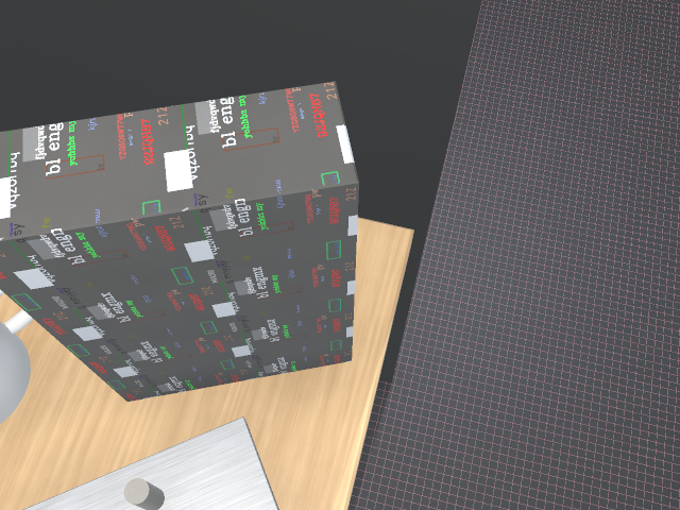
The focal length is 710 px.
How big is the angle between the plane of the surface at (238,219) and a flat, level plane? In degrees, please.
90
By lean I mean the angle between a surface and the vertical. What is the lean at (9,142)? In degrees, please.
90
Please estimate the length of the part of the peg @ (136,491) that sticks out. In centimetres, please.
3.7
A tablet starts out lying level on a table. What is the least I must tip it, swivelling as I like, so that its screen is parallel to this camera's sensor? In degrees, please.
25
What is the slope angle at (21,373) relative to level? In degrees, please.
89
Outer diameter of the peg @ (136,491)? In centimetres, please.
1.4
